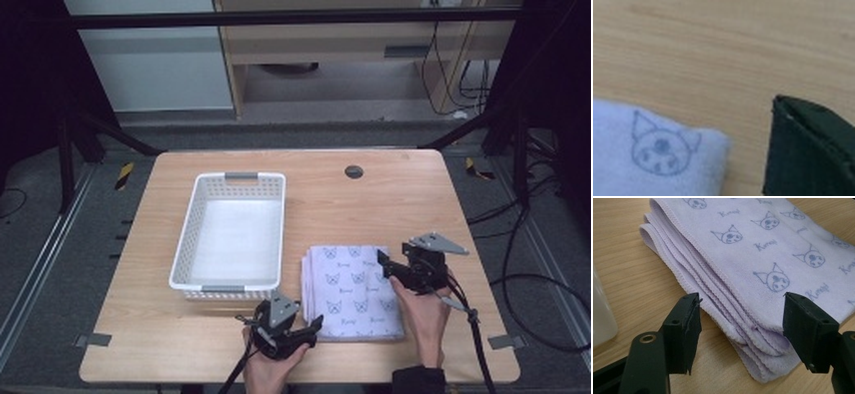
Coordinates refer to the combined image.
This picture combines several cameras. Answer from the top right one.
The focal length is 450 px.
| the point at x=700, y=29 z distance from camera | 25 cm. |
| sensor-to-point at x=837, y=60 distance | 24 cm. |
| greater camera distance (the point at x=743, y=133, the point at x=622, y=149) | The point at x=743, y=133. |
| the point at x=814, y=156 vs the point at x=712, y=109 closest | The point at x=814, y=156. |
